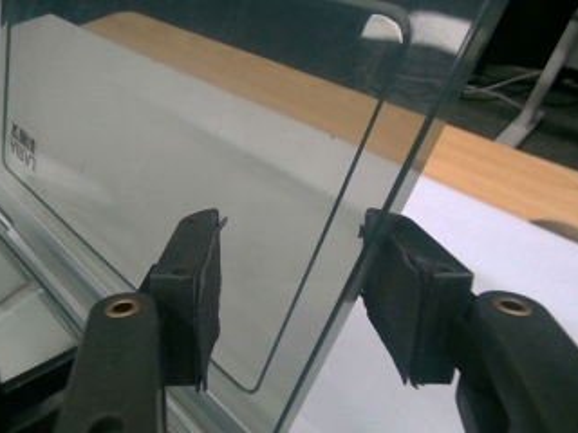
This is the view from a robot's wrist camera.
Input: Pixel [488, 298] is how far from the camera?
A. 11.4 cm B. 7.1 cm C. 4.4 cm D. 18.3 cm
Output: B
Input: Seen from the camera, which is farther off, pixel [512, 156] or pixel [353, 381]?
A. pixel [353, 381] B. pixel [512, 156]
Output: B
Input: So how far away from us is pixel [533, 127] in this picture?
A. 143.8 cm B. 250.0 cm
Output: A
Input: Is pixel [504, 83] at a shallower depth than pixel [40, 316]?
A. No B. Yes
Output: A
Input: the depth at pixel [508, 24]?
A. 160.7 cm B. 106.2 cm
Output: A
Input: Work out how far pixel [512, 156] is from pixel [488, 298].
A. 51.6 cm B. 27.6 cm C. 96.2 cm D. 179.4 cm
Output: B
